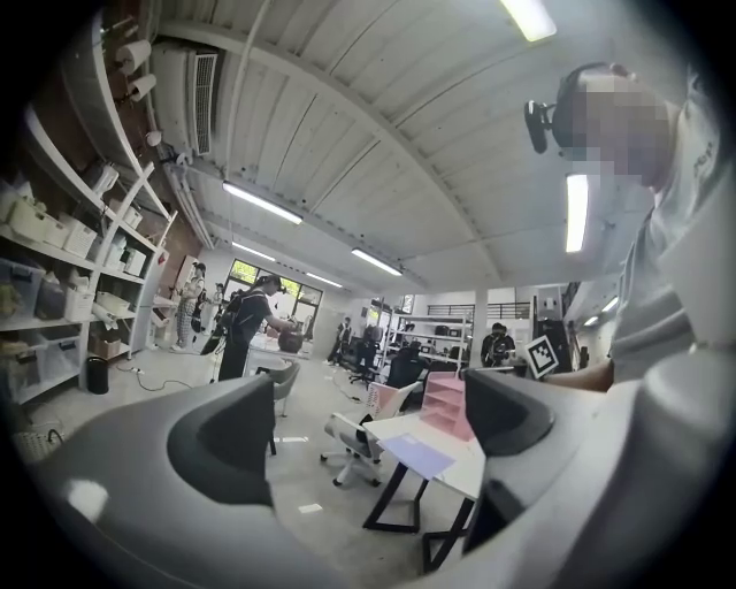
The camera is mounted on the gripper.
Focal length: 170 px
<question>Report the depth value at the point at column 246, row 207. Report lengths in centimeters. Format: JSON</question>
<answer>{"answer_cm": 271}</answer>
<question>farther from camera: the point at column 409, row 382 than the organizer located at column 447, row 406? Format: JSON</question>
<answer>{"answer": true}</answer>
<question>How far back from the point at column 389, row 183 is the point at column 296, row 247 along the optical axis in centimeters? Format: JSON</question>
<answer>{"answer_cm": 226}</answer>
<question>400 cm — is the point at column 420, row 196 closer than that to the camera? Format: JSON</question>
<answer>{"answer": true}</answer>
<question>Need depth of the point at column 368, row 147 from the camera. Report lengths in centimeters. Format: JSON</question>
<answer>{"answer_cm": 144}</answer>
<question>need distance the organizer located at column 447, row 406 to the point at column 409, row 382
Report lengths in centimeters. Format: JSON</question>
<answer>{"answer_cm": 133}</answer>
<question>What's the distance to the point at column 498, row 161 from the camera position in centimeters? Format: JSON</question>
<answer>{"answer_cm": 119}</answer>
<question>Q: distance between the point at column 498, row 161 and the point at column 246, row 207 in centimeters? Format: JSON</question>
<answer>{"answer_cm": 392}</answer>
